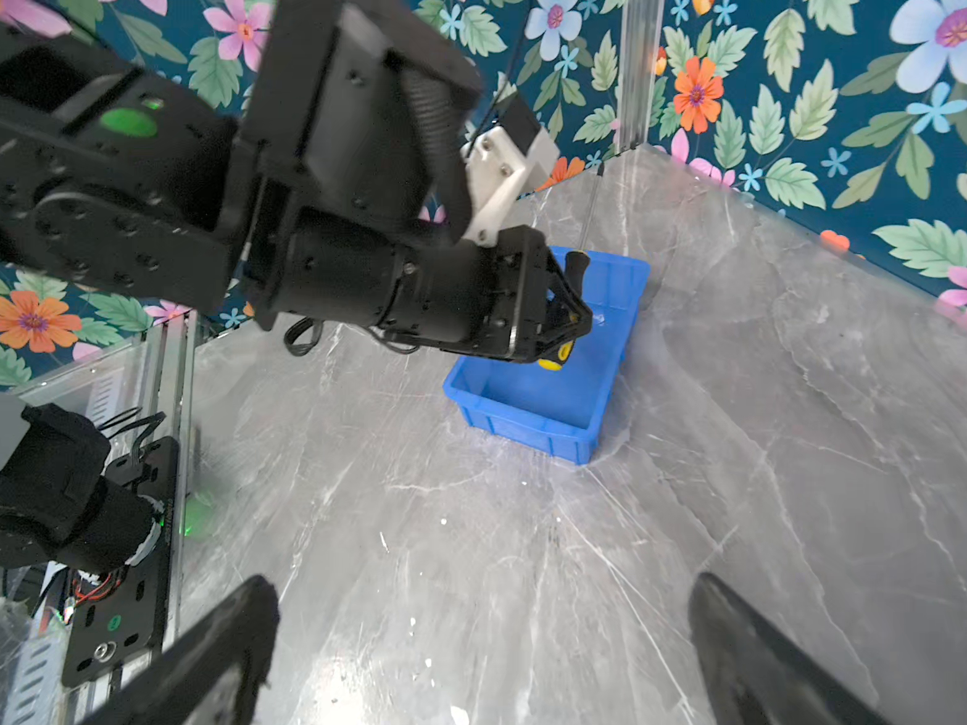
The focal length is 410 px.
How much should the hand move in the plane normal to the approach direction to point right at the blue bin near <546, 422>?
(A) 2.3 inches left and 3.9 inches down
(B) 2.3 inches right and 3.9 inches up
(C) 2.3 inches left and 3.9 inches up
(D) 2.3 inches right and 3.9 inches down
D
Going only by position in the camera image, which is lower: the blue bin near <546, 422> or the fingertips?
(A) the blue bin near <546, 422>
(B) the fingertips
B
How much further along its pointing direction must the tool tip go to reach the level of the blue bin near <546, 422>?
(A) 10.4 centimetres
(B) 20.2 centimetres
B
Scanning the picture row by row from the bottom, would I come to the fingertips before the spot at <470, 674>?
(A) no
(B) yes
A
